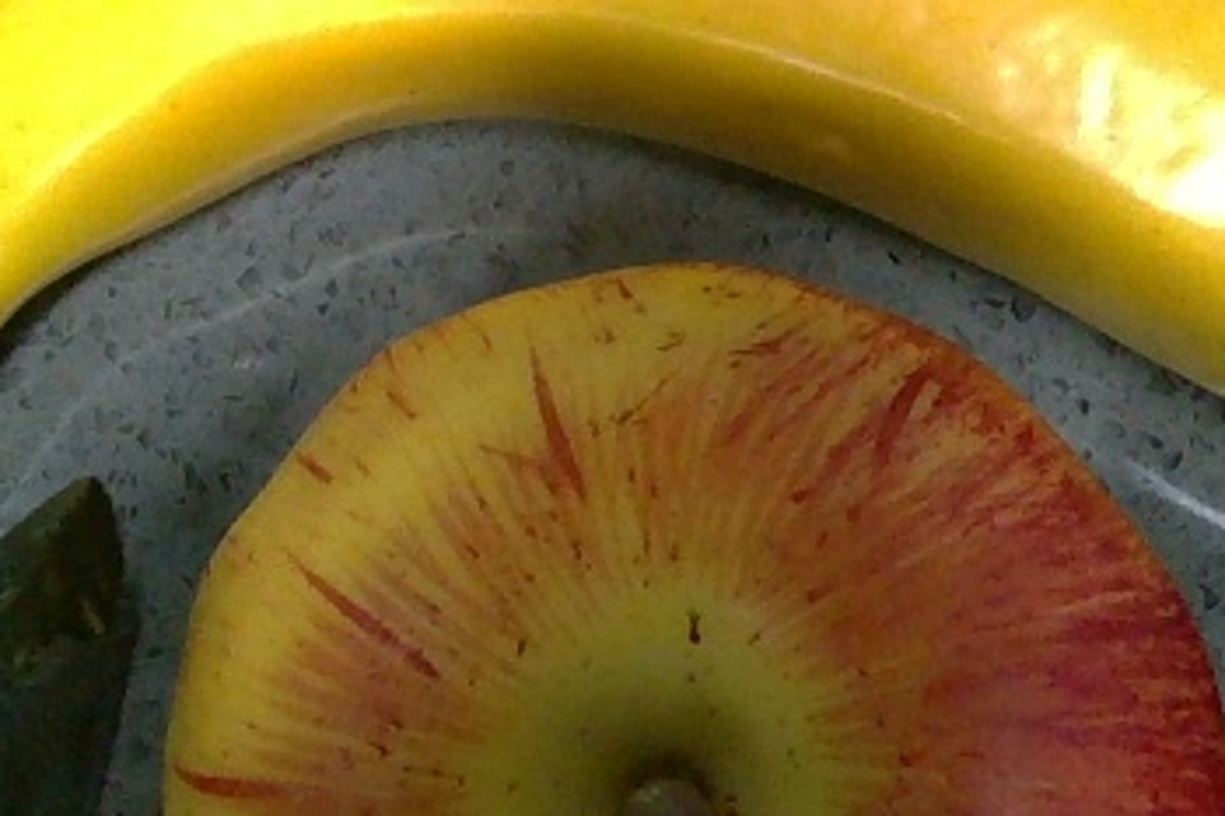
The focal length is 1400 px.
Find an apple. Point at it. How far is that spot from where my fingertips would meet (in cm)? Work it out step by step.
Where the fingertips would meet: pixel (671, 501), depth: about 10.2 cm
Apple: pixel (677, 656), depth: about 8.2 cm
Ahead = object depth - fingertip depth = 8.2 - 10.2 = -2.0 cm
Right of the fingertips: about -0.1 cm
Down from the fingertips: about 0.5 cm
Total distance = sqrt(ahead^2 + right^2 + down^2) = sqrt((-2.0)^2 + (-0.1)^2 + 0.5^2) = 2.1 cm
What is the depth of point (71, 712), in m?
0.085
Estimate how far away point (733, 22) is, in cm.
12.8
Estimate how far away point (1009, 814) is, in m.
0.076
